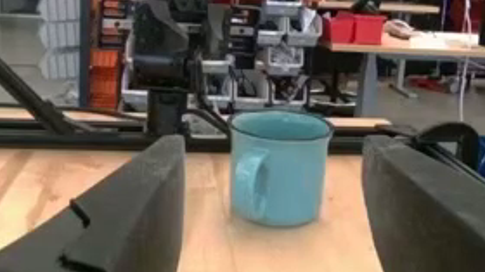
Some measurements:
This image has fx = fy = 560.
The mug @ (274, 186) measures 9.5 cm across.
